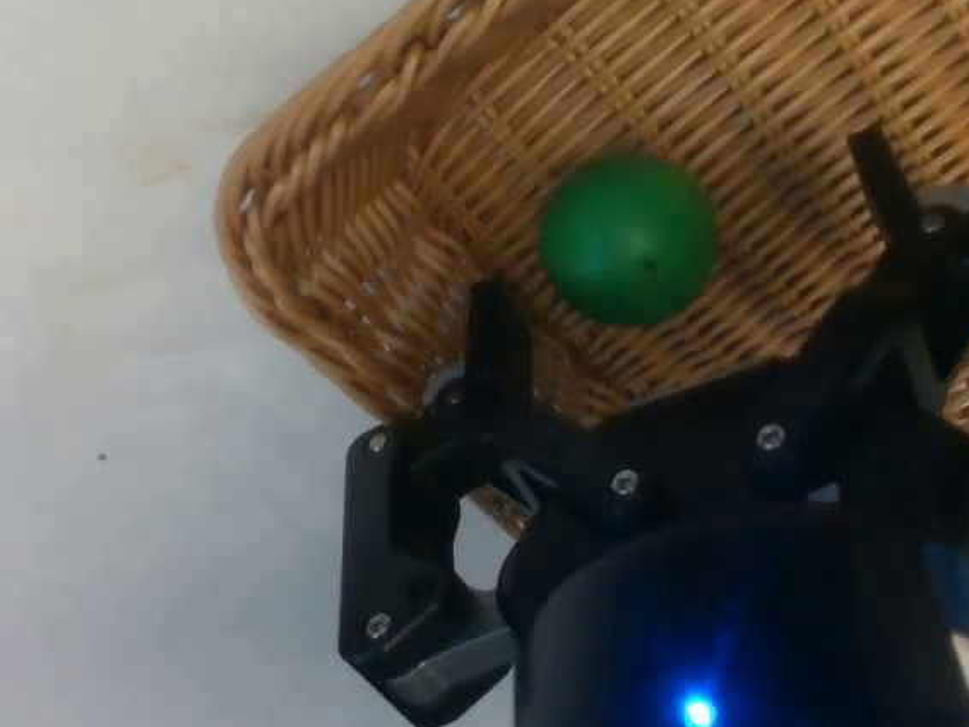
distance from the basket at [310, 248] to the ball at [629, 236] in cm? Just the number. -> 7.6
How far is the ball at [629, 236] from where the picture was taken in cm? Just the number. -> 24.6
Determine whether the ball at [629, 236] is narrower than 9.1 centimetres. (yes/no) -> Yes.
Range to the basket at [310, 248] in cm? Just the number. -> 25.0
